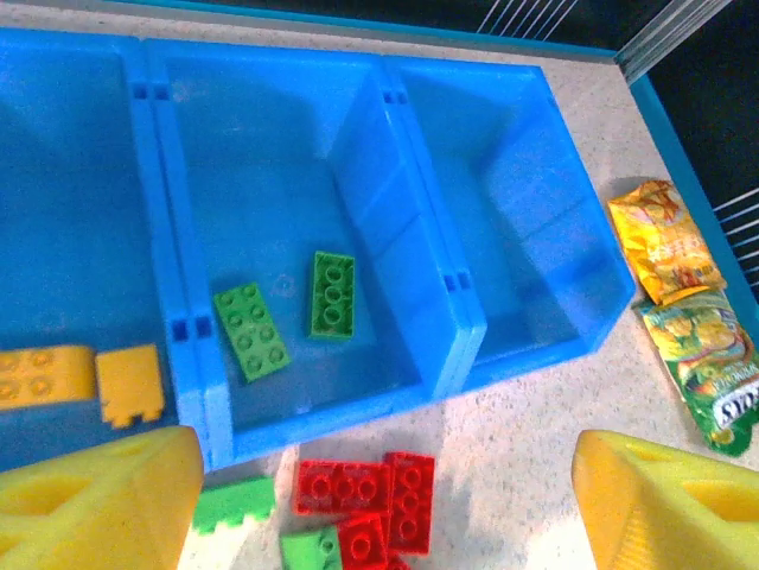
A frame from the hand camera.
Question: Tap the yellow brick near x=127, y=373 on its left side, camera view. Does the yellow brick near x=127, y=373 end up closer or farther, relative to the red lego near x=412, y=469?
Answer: closer

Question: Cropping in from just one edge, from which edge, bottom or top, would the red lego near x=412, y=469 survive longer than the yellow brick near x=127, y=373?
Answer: top

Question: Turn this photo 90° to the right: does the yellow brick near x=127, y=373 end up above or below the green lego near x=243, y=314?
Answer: above

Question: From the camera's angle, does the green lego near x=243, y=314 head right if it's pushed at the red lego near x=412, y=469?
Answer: yes

